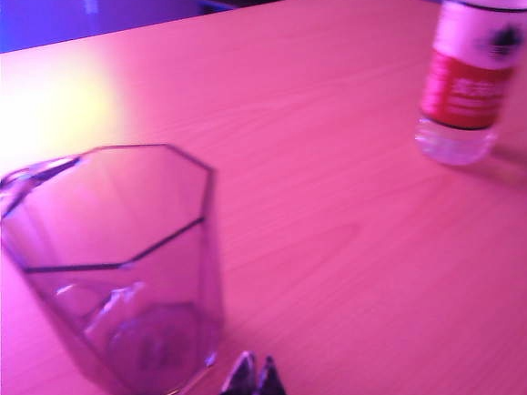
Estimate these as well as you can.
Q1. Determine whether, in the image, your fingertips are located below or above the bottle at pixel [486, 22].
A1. below

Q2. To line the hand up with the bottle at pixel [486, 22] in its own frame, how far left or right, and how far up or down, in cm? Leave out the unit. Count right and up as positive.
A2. 13.7, 5.1

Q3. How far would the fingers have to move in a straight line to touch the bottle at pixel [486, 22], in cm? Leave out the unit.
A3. 28.9

